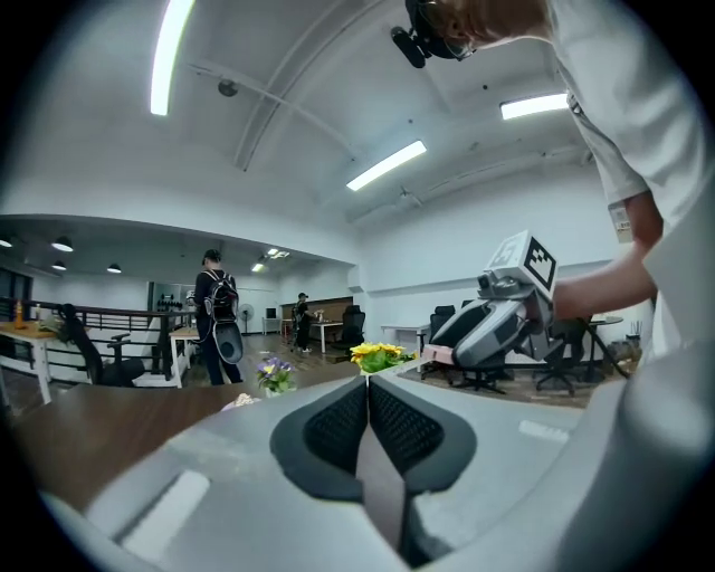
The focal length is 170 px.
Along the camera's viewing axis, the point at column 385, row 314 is 351cm out.
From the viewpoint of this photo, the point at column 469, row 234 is 240cm away.
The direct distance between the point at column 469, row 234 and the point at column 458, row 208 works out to 51cm.
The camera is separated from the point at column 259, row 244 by 241cm.
